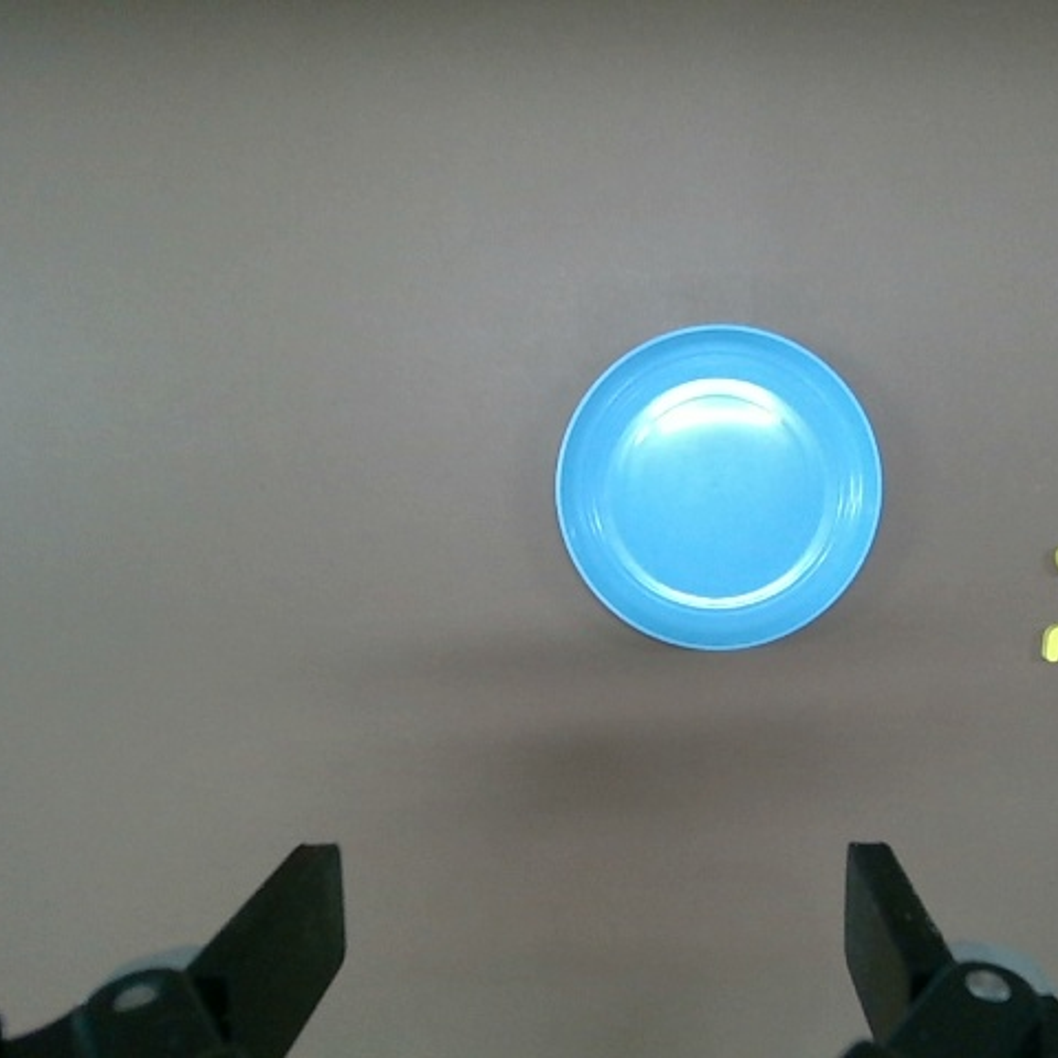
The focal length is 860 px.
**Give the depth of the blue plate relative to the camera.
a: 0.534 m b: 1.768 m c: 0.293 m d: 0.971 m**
a

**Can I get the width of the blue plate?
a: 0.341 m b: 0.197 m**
b

